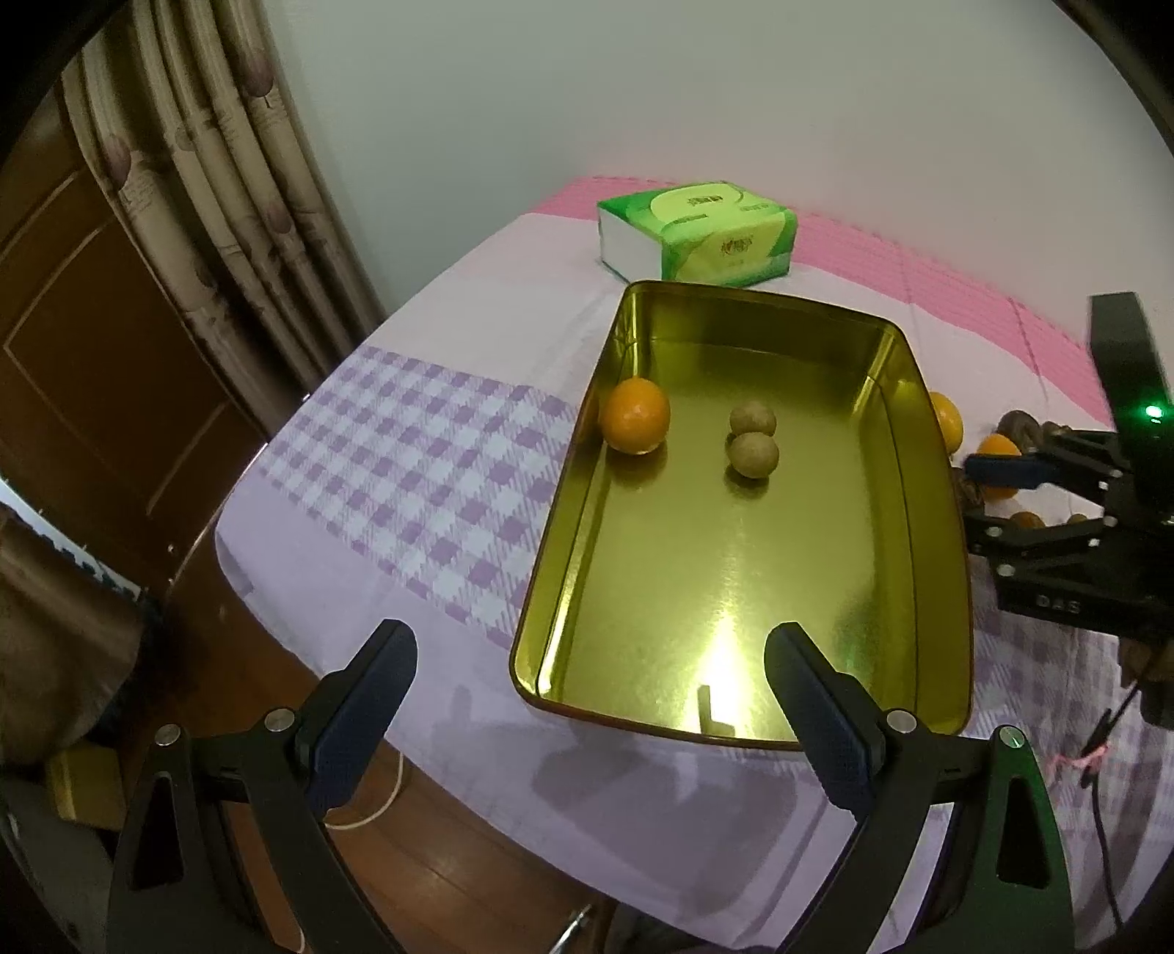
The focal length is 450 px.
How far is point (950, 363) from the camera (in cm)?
26.1
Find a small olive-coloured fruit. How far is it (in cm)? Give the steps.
Pixel: (752, 452)
Edge pixels: (753, 431), (753, 478)
Size in pixels = 478 - 431 = 47 px
Actual size: about 2.3 cm
Distance = focal length * actual size / size in pixels = 450 * 2.3 / 47 = 22.0 cm
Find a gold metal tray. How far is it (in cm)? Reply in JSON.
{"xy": [670, 564], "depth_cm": 20.8}
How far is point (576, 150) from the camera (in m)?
0.48
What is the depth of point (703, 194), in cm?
29.2
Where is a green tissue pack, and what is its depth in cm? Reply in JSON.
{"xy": [715, 233], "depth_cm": 26.8}
